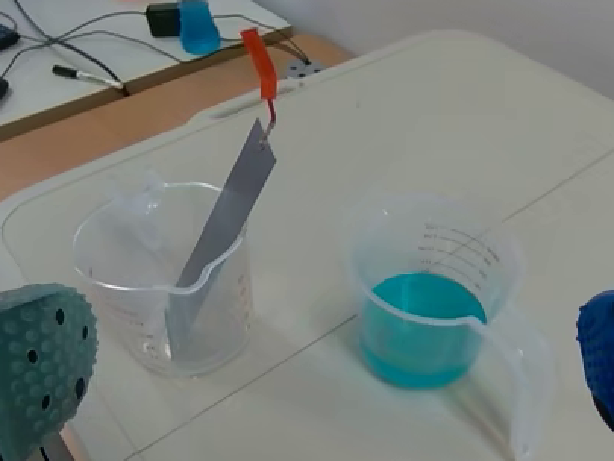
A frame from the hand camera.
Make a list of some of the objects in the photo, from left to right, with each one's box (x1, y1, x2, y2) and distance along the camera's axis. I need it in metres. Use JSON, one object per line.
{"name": "measuring cup", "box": [73, 183, 252, 375], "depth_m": 0.352}
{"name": "black power adapter", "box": [146, 3, 180, 38], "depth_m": 1.034}

